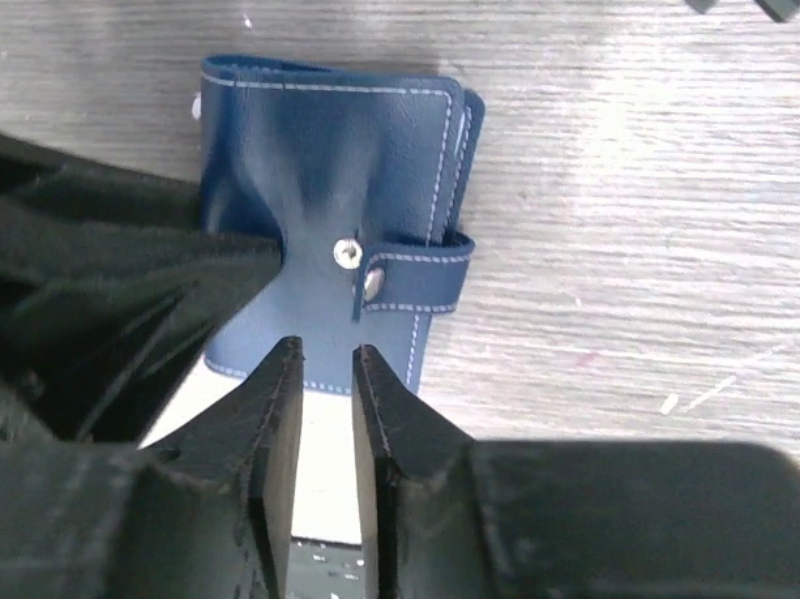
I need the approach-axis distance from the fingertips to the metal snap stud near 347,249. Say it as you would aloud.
three centimetres
